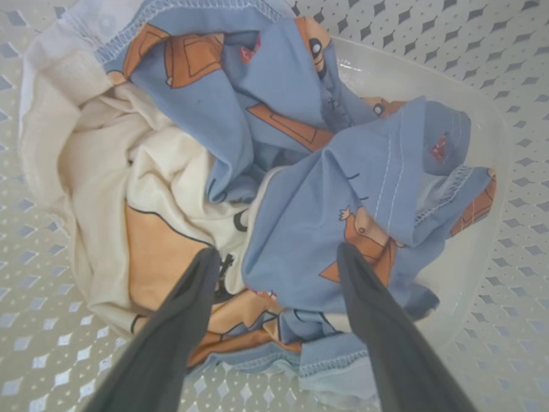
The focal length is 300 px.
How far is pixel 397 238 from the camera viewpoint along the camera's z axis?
127mm

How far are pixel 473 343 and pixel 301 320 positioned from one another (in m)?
0.113

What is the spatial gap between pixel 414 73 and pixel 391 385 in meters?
0.148

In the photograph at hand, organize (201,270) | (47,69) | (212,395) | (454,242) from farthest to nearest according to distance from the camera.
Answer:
(454,242) > (212,395) > (47,69) > (201,270)

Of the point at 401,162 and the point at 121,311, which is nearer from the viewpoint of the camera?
the point at 401,162

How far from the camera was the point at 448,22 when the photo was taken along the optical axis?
12.0 centimetres

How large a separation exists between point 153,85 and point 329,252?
0.319ft

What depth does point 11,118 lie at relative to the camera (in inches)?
4.29

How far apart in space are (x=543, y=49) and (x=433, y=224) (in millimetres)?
86

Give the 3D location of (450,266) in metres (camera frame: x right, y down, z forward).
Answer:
(0.106, 0.037, 0.176)

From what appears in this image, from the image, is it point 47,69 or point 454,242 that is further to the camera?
point 454,242

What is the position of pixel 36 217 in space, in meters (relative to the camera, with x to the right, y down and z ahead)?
(-0.100, 0.005, 0.127)

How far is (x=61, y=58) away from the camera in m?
0.116

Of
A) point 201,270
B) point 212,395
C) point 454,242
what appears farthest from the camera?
point 454,242

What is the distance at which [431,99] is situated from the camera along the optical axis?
16.0cm

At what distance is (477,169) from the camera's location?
0.461ft

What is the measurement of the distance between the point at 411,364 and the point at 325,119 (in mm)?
96

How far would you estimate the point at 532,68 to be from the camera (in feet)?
0.407

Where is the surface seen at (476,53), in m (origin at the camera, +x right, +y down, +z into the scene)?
(0.094, -0.071, 0.132)

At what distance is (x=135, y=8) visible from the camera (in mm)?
118

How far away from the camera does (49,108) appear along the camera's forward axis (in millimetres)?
115

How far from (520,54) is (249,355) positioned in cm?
18.7
